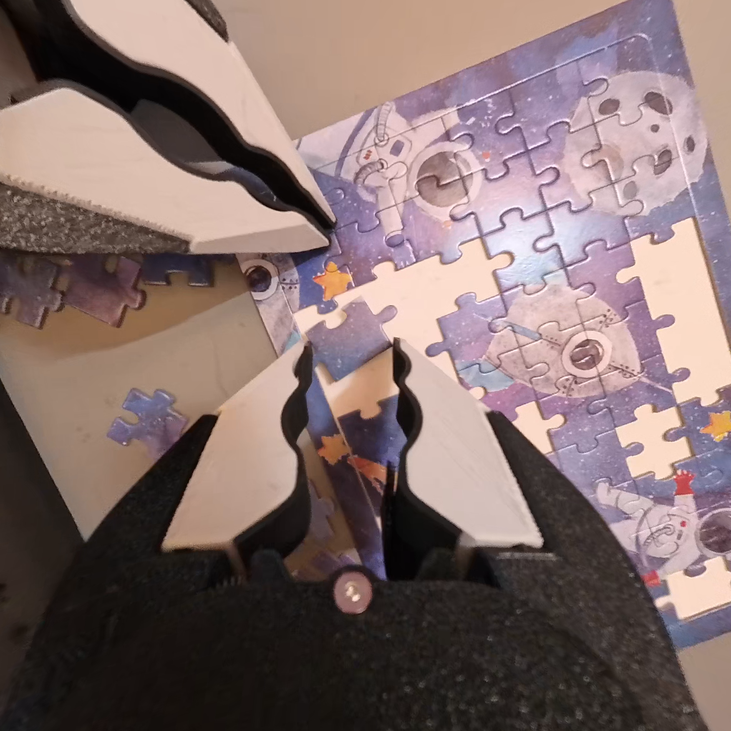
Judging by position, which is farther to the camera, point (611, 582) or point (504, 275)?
point (504, 275)

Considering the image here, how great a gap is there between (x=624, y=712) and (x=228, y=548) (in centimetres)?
6.0

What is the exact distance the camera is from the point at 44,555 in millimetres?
147

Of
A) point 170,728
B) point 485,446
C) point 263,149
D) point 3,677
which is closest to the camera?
point 170,728

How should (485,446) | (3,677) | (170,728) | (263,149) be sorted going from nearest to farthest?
(170,728) < (485,446) < (263,149) < (3,677)

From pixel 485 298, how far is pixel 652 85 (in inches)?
4.53

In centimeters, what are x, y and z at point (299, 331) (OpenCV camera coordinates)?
(-3.2, -1.6, 15.9)

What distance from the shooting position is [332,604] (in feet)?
0.161

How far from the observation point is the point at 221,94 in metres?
0.100

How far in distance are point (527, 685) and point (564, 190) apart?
18.1cm

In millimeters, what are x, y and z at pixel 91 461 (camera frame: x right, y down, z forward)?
(-134, 47, 158)

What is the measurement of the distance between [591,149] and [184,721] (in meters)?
0.220

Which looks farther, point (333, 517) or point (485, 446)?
point (333, 517)

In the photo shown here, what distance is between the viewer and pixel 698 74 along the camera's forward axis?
0.156 metres

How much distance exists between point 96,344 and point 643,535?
0.929ft

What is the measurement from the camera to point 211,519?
6.4cm

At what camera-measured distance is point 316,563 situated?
0.542ft

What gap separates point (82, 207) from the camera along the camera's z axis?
80mm

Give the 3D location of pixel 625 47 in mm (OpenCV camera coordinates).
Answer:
(113, -138, 155)

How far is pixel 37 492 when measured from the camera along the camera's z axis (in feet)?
0.498

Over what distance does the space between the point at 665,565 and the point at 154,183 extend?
26.9 cm

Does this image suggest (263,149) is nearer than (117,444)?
Yes

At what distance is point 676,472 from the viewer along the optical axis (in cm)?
16.8
